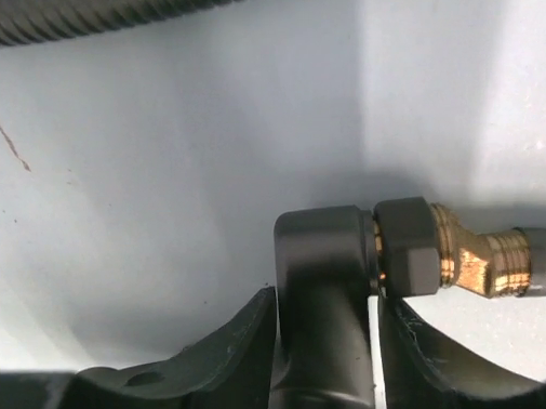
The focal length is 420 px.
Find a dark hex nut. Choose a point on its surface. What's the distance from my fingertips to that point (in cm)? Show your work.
Where the fingertips would meet: pixel (328, 289), depth ≈ 14.9 cm
Dark hex nut: pixel (405, 220), depth ≈ 11.6 cm
Forward = object depth − fingertip depth = 11.6 − 14.9 = -3.3 cm
Right of the fingertips ≈ 2.2 cm
Down from the fingertips ≈ -2.3 cm
Total distance = √(forward² + right² + down²) = √((-3.3)² + 2.2² + (-2.3)²) = 4.6 cm
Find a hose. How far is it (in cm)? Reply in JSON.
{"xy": [52, 8], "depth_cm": 9.8}
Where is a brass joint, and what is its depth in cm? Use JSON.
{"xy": [489, 265], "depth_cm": 12.1}
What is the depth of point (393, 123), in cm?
11.7
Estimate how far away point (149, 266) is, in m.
0.157
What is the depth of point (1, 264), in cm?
16.3
